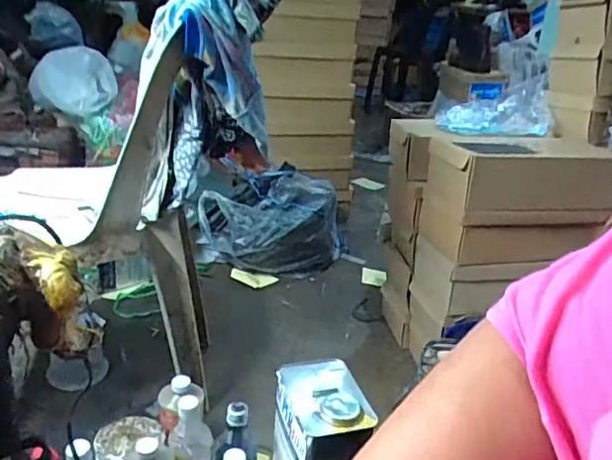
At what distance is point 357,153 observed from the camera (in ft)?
8.813

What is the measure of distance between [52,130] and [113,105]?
8.10 inches

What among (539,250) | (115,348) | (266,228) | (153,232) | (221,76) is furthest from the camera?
(266,228)

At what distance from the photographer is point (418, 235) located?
1.199m

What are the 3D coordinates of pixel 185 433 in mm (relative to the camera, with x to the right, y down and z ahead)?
(-178, 301, 847)

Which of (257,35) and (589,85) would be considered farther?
(589,85)

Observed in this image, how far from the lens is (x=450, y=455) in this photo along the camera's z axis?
26.8 cm

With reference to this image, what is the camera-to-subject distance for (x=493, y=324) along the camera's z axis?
30.9 cm

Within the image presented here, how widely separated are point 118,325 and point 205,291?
8.72 inches

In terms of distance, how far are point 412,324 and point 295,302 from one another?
14.11 inches

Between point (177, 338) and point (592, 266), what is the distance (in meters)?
0.853

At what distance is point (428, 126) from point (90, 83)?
0.929 meters

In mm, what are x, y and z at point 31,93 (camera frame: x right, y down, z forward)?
(-799, -396, 1661)

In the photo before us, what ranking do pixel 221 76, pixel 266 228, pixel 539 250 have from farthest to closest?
pixel 266 228 > pixel 539 250 > pixel 221 76

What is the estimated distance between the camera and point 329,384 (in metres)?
0.840

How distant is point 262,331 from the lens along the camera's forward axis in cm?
134.8

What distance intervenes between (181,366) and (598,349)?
0.852 metres

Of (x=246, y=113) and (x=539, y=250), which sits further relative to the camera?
(x=539, y=250)

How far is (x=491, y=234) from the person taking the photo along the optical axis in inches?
41.22

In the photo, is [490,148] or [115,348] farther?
[115,348]

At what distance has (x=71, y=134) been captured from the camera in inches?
65.50

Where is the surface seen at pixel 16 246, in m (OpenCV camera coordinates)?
(-0.230, 0.013, 0.454)

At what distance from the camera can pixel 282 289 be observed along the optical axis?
5.001ft
